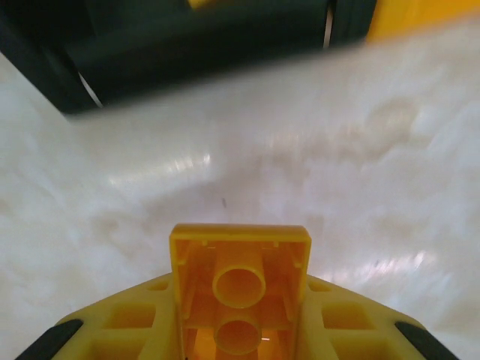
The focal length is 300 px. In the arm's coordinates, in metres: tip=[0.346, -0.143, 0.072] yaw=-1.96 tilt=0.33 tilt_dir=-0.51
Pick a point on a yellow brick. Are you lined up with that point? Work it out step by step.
Yellow brick: at (240, 285)
Going straight down, the gripper lands at: (237, 290)
Error right in the picture ≈ 0.000 m
Error up in the picture ≈ 0.011 m
Picture right, in the arm's axes = (cos(yaw), sin(yaw)) = (cos(-1.96), sin(-1.96)) = (-0.379, -0.925)
Picture up, in the arm's axes = (-sin(yaw), cos(yaw)) = (0.925, -0.379)
Move = error right × picture right + error up × picture up = 0.000 × (-0.379, -0.925) + 0.011 × (0.925, -0.379) = (0.010, -0.004) m
Target = tip + move = (0.346, -0.143) + (0.010, -0.004) = (0.356, -0.147) m
Distance to move = √(0.010² + (-0.004)²) = 0.011 m
Lined up (within 0.02 m)? 0.011 < 0.02, so yes
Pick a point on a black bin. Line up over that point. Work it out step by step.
Black bin: at (187, 45)
Going straight down, the gripper lands at: (237, 290)
Error right in the picture ≈ -0.017 m
Error up in the picture ≈ 0.081 m
Picture right, in the arm's axes = (cos(yaw), sin(yaw)) = (cos(-1.96), sin(-1.96)) = (-0.379, -0.925)
Picture up, in the arm's axes = (-sin(yaw), cos(yaw)) = (0.925, -0.379)
Move = error right × picture right + error up × picture up = -0.017 × (-0.379, -0.925) + 0.081 × (0.925, -0.379) = (0.081, -0.015) m
Target = tip + move = (0.346, -0.143) + (0.081, -0.015) = (0.427, -0.158) m
Distance to move = √(0.081² + (-0.015)²) = 0.082 m
Already lined up (within 0.02 m)? 0.082 ≥ 0.02, so no
